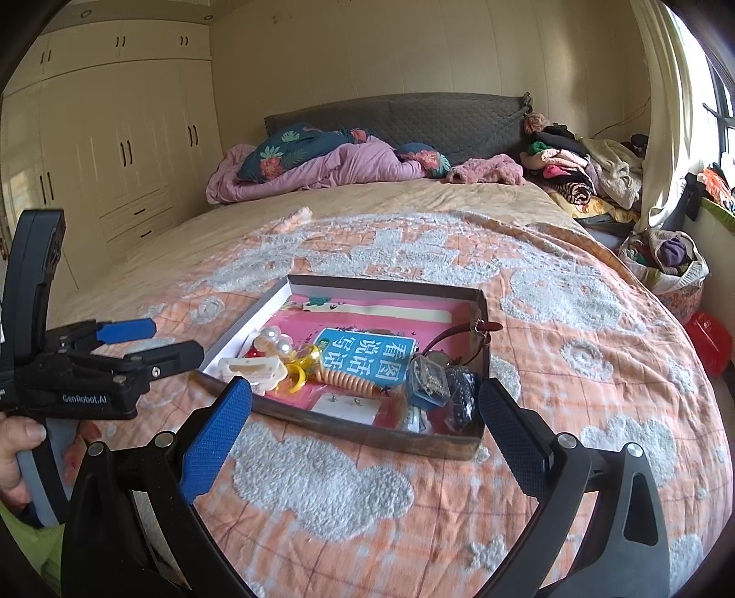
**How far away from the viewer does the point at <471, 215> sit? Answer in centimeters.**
73 cm

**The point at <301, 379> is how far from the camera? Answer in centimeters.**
28 cm

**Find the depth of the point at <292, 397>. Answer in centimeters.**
28 cm

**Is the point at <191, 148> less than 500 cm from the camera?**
yes

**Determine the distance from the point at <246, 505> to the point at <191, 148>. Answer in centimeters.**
292 cm

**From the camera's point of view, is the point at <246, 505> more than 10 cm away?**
yes

